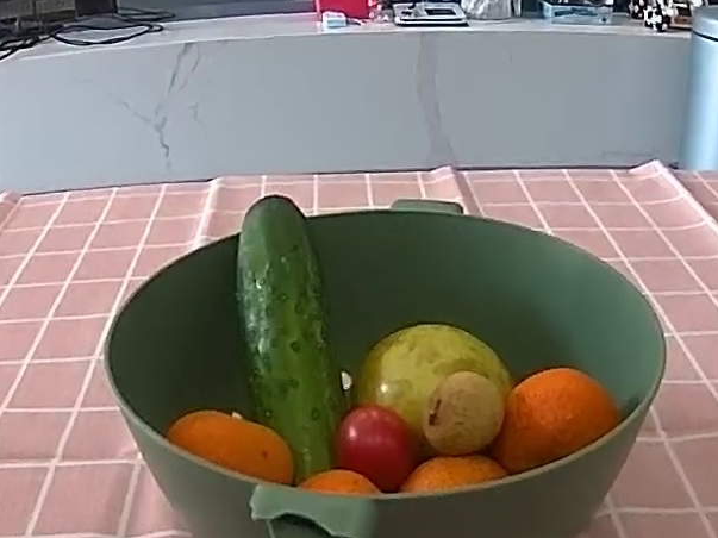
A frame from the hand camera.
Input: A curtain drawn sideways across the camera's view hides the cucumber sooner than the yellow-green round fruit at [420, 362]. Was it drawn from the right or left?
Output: left
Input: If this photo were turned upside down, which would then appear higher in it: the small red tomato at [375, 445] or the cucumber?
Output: the small red tomato
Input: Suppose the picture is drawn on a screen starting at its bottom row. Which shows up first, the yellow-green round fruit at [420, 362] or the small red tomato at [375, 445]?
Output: the small red tomato
